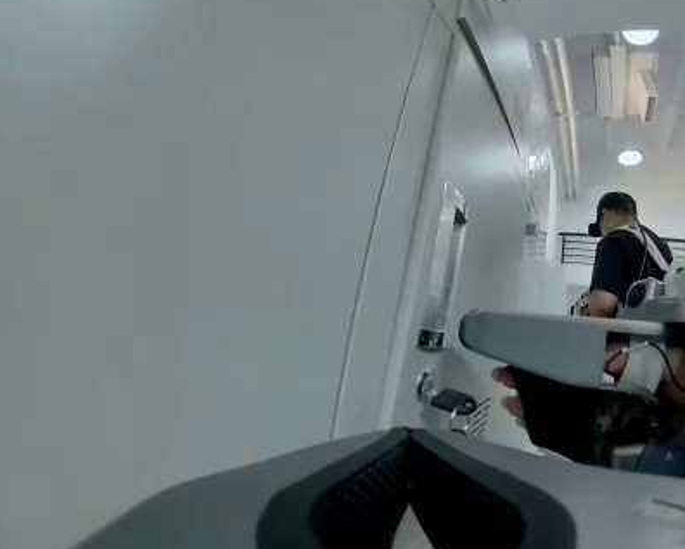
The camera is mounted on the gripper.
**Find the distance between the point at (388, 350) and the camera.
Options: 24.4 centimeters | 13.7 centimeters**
13.7 centimeters

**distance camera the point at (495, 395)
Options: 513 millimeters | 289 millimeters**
289 millimeters

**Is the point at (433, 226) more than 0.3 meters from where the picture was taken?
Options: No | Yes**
No

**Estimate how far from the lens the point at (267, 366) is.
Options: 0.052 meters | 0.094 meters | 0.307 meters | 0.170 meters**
0.094 meters

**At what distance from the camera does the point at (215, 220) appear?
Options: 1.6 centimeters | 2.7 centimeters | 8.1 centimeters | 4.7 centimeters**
8.1 centimeters

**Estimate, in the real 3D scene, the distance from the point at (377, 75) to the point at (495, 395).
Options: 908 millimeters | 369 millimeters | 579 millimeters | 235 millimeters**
369 millimeters

